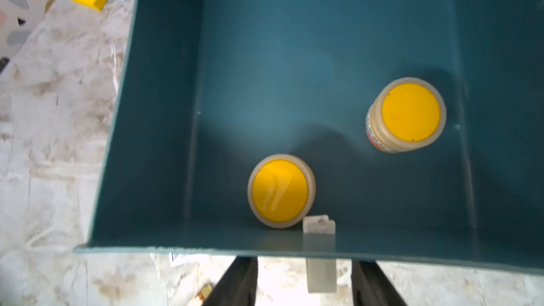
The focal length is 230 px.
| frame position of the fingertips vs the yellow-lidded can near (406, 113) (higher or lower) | lower |
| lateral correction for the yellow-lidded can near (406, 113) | right |
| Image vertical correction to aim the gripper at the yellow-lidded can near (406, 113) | up |
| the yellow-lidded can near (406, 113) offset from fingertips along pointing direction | 1.6 inches |
